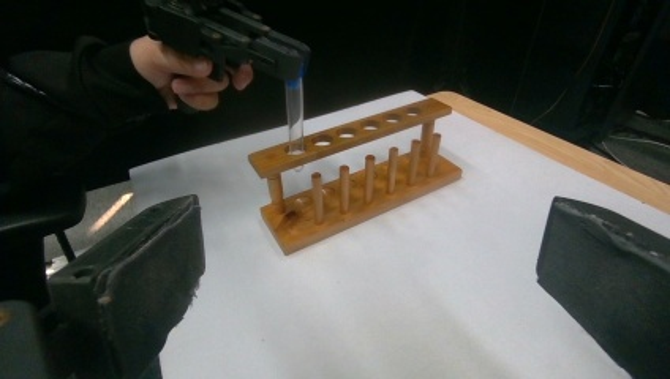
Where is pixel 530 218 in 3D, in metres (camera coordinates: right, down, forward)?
(0.212, 0.032, 0.370)

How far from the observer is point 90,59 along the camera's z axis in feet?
1.051

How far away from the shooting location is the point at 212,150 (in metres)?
0.509

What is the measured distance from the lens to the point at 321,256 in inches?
13.34

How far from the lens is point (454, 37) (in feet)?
4.852

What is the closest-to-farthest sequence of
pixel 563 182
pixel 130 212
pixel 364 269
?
pixel 364 269
pixel 563 182
pixel 130 212

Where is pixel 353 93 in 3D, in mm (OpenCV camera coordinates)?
(79, -405, 1461)

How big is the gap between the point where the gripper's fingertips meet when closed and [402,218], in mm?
275

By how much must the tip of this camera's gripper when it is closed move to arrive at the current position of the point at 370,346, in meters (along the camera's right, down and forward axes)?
(0.019, 0.115, 0.152)

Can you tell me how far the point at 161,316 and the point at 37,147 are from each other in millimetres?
373

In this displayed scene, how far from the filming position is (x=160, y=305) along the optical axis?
0.228 ft

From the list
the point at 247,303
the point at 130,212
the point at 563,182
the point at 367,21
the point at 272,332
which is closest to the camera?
the point at 272,332

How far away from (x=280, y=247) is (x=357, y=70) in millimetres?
1202

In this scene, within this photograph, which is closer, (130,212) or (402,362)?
(402,362)

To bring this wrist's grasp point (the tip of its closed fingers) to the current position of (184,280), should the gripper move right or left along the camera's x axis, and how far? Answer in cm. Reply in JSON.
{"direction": "left", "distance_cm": 4.3}

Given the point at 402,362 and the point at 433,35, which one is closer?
the point at 402,362

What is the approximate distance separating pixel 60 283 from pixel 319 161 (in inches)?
16.68

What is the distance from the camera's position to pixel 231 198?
420mm

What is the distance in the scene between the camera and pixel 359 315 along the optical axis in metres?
0.286

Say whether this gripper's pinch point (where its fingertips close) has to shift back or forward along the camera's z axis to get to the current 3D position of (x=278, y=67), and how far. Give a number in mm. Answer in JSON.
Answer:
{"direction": "forward", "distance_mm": 168}

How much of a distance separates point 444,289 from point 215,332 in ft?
0.649

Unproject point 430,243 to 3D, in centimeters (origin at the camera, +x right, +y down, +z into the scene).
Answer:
(9.7, 5.6, 34.7)

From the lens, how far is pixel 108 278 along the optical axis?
0.183 ft

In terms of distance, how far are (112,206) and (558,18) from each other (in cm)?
187.4

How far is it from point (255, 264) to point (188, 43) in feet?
0.666

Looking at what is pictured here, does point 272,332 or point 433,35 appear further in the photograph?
point 433,35

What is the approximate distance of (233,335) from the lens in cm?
27.7
